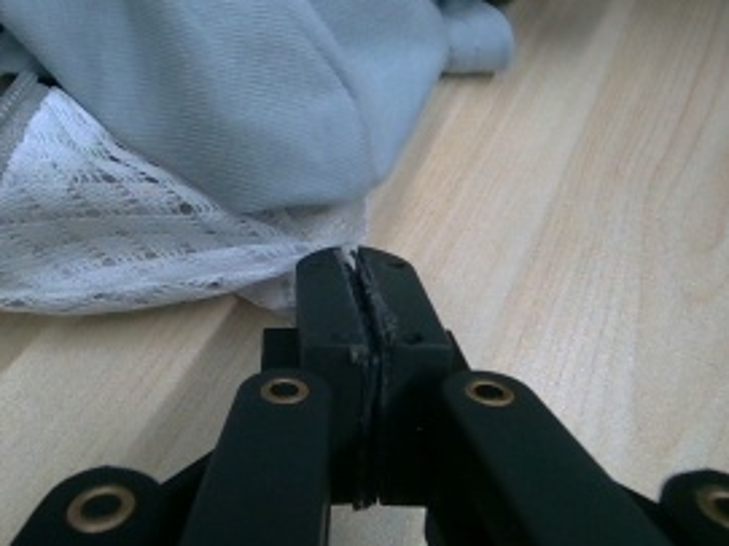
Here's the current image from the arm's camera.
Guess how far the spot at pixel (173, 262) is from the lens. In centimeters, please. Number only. 10.4
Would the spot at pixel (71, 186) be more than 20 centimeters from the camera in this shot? no
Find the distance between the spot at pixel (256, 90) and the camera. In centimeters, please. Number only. 9.6
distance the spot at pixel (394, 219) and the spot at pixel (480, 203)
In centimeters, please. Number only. 2.1
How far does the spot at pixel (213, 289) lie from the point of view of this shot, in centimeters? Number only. 10.0
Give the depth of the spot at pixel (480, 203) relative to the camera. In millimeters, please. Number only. 135
